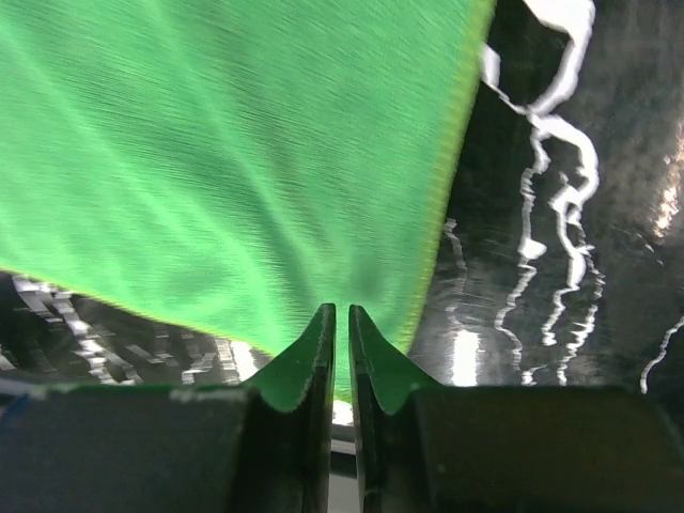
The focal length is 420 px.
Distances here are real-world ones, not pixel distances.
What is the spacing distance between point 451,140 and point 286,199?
0.191 ft

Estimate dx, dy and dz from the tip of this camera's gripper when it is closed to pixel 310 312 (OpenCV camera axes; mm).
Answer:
(-13, 2, 22)

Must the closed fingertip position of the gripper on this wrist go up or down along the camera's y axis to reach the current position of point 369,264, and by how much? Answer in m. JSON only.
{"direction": "up", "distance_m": 0.018}

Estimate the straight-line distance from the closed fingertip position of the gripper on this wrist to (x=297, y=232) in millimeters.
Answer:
34

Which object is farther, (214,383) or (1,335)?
(1,335)

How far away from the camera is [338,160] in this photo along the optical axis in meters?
0.134

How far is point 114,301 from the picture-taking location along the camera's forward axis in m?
0.199

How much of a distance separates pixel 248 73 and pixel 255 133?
0.019 m

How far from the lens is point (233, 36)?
0.120m

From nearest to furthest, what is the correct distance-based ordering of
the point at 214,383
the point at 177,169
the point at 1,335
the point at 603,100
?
the point at 603,100 < the point at 177,169 < the point at 214,383 < the point at 1,335

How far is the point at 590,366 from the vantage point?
0.152m

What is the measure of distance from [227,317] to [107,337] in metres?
0.080

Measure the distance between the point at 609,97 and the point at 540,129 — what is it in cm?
1.8

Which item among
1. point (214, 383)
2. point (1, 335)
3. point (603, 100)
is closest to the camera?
point (603, 100)

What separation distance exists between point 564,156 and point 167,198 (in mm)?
136

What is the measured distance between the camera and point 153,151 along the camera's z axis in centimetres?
14.8

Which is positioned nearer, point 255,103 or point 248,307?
point 255,103

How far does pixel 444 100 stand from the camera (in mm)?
117

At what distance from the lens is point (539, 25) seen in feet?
0.343

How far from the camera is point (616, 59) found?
104 millimetres

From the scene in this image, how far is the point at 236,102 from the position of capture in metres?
0.130

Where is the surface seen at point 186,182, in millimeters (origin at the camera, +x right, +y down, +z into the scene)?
(-58, -29, 151)

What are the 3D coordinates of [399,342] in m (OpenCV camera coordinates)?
(0.021, 0.032, 0.166)

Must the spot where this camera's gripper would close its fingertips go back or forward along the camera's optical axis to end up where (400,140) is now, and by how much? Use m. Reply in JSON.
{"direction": "back", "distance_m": 0.024}

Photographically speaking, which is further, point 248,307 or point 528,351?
point 248,307

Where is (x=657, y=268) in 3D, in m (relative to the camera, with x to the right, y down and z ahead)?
(0.096, 0.002, 0.128)

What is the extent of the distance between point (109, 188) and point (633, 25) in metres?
0.176
